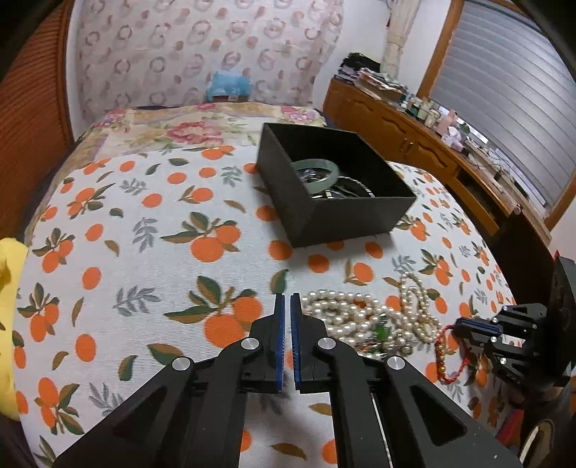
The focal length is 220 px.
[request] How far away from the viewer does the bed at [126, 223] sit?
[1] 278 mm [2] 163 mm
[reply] [2] 163 mm
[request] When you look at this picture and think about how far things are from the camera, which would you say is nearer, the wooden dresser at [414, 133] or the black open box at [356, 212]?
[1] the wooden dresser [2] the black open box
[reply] [2] the black open box
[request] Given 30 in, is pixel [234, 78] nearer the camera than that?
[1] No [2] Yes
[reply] [1] No
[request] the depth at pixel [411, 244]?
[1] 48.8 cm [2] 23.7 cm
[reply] [2] 23.7 cm
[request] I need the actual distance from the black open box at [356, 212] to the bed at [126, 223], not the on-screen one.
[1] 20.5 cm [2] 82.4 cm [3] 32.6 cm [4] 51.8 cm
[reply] [1] 20.5 cm
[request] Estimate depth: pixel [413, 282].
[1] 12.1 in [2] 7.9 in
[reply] [2] 7.9 in
